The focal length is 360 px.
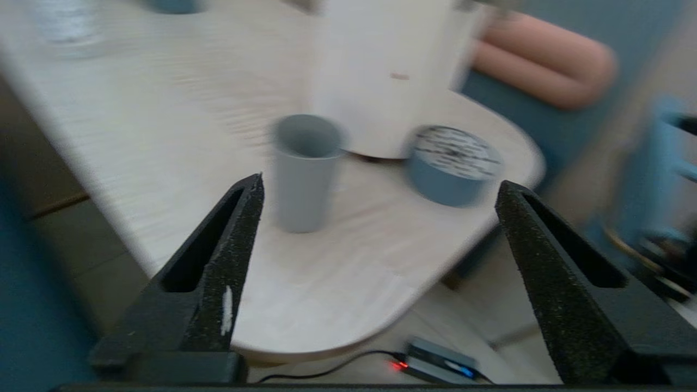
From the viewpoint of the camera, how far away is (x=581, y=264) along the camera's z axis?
99 mm

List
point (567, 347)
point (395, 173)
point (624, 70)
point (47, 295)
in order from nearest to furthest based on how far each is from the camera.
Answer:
point (567, 347)
point (395, 173)
point (47, 295)
point (624, 70)

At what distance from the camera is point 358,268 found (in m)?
0.40

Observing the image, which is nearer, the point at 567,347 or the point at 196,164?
the point at 567,347

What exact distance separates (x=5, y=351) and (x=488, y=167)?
2.573 ft

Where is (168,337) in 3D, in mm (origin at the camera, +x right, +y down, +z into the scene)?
(-37, 28, 71)

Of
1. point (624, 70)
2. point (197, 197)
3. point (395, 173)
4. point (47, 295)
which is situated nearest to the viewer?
point (197, 197)

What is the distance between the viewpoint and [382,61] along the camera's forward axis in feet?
1.42

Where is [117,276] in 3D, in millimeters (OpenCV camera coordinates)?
(-756, 253, 1135)

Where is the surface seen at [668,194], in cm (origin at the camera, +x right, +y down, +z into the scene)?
(62.3, -0.7, 69.2)

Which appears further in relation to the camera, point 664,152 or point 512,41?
point 512,41

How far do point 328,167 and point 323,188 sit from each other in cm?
2.8

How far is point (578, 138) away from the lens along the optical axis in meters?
1.03

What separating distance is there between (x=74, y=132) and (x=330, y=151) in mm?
369

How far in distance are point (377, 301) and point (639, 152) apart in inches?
33.09

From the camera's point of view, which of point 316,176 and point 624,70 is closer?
point 316,176

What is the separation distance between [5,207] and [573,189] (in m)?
1.47

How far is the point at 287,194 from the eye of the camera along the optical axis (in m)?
0.38

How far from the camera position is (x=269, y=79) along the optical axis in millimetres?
699

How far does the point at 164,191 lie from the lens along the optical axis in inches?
16.99

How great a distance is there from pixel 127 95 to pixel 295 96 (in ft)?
0.91

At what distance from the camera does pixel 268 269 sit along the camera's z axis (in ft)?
1.23

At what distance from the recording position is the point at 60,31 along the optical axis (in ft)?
2.15
